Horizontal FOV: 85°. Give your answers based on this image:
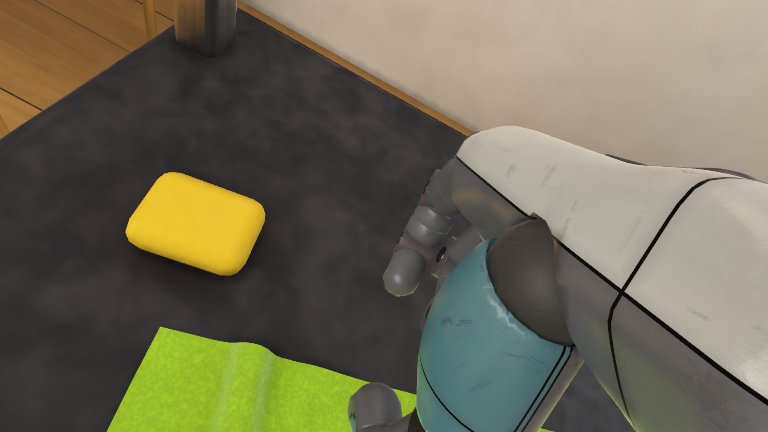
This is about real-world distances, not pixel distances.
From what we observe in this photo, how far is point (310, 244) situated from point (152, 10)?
55.43 inches

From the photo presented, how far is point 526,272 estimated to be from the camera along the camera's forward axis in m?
0.091

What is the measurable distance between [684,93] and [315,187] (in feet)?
5.079

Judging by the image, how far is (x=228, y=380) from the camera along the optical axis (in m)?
0.287

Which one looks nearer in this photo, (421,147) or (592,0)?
(421,147)

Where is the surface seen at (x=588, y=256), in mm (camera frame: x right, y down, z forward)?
(39, 8, 81)

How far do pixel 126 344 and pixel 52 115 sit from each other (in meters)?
0.215

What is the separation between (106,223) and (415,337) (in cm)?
26.2

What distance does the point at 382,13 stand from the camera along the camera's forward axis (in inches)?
63.54

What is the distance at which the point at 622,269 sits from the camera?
0.074 metres

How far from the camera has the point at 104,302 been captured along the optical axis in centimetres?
29.7

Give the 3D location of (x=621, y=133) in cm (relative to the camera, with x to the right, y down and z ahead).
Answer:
(91.0, -31.6, 162.0)

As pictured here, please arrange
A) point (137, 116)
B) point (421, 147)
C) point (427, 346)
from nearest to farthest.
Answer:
point (427, 346), point (137, 116), point (421, 147)

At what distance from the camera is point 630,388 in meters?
0.072

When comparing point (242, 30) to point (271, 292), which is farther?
point (242, 30)

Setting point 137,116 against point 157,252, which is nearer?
point 157,252

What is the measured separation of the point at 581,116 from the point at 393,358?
5.145ft

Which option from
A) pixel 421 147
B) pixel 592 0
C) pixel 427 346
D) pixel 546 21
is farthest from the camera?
pixel 546 21

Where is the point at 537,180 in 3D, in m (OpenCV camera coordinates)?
(0.037, -0.009, 0.103)

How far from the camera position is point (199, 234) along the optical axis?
0.315 metres

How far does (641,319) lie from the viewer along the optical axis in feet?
0.223

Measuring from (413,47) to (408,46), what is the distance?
2.1 cm

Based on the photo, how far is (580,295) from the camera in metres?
0.079
